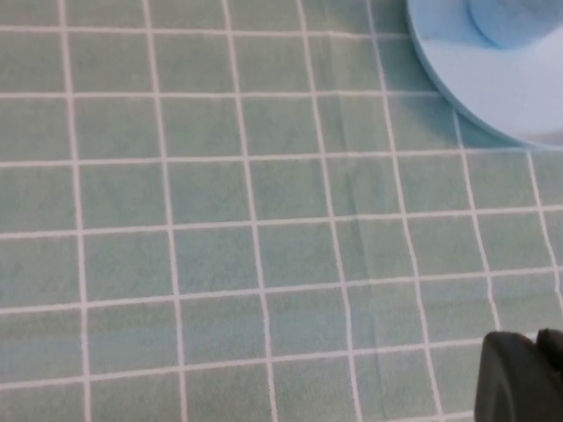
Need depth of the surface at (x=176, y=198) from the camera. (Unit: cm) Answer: 37.0 cm
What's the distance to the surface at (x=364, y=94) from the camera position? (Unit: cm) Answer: 41.0 cm
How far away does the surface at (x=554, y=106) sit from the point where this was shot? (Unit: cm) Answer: 43.4 cm
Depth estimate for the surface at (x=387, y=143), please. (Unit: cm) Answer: 40.5 cm
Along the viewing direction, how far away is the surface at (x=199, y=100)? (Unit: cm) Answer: 38.8 cm
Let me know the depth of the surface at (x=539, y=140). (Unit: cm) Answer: 42.1 cm
